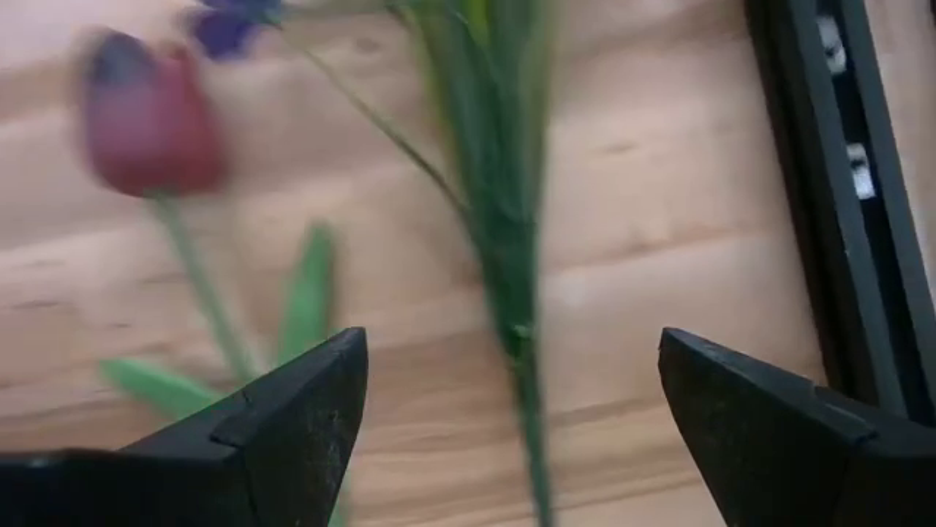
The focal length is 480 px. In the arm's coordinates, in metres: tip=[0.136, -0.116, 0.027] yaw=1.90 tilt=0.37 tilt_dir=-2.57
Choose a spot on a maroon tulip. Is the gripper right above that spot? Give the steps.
Maroon tulip: pixel (148, 123)
Spot straight below the gripper: (522, 325)
Error right in the image ~ -0.107 m
Error up in the image ~ 0.058 m
Image right, in the arm's axes = (cos(yaw), sin(yaw)) = (cos(1.90), sin(1.90)) = (-0.323, 0.946)
Image up, in the arm's axes = (-sin(yaw), cos(yaw)) = (-0.946, -0.323)
Move = error right * image right + error up * image up = -0.107 * (-0.323, 0.946) + 0.058 * (-0.946, -0.323) = (-0.020, -0.120) m
Goal = tip + move = (0.136, -0.116) + (-0.020, -0.120) = (0.116, -0.236) m
Distance to move = sqrt((-0.020)**2 + (-0.120)**2) = 0.122 m
Lined up (within 0.02 m)? 0.122 >= 0.02, so no
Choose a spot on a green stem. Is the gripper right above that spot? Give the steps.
Green stem: pixel (505, 294)
Spot straight below the gripper: (522, 325)
Error right in the image ~ -0.005 m
Error up in the image ~ 0.009 m
Image right, in the arm's axes = (cos(yaw), sin(yaw)) = (cos(1.90), sin(1.90)) = (-0.323, 0.946)
Image up, in the arm's axes = (-sin(yaw), cos(yaw)) = (-0.946, -0.323)
Move = error right * image right + error up * image up = -0.005 * (-0.323, 0.946) + 0.009 * (-0.946, -0.323) = (-0.007, -0.008) m
Goal = tip + move = (0.136, -0.116) + (-0.007, -0.008) = (0.129, -0.124) m
Distance to move = sqrt((-0.007)**2 + (-0.008)**2) = 0.011 m
Lined up (within 0.02 m)? 0.011 < 0.02, so yes
